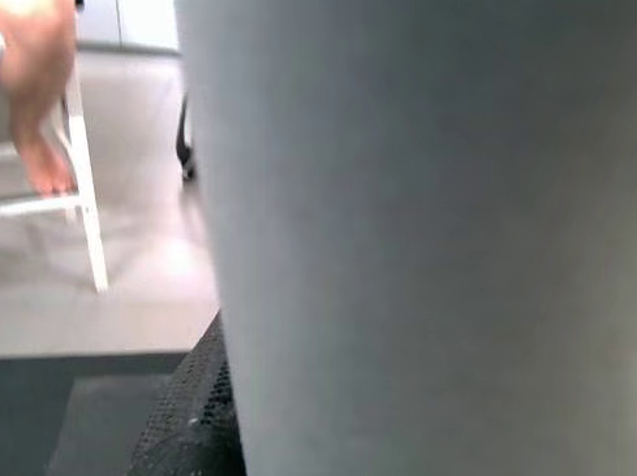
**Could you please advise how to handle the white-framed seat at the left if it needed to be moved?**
Please wait until the person is safely off it, then grip its frame firmly and lift it gently.

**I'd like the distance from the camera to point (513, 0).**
approx. 1.5in

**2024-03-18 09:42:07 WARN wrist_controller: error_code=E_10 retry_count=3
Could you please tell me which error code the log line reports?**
E_10

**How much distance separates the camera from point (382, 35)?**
approx. 1.6in

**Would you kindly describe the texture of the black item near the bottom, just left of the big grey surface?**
It has a mesh-like texture with many small holes.

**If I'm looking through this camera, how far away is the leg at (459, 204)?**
approx. 1.8in

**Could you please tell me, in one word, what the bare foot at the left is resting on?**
Stool

